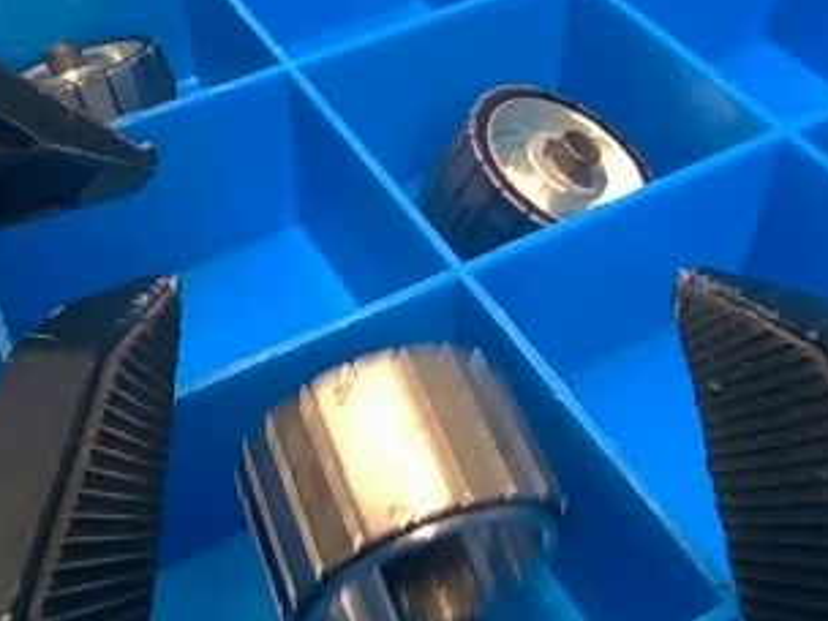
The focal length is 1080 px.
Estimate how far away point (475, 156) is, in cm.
17.7
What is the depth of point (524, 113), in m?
0.185
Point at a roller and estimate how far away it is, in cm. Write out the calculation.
Position in the image: (401, 499)
Opposite edges: (261, 555), (537, 445)
Size in the image = √((537 − 261)² + (555 − 445)²) = 297 px
Actual size ≈ 3.7 cm
Depth = focal length × actual size / size in the image = 1080 × 3.7 / 297 = 13.5 cm
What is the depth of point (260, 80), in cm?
17.7
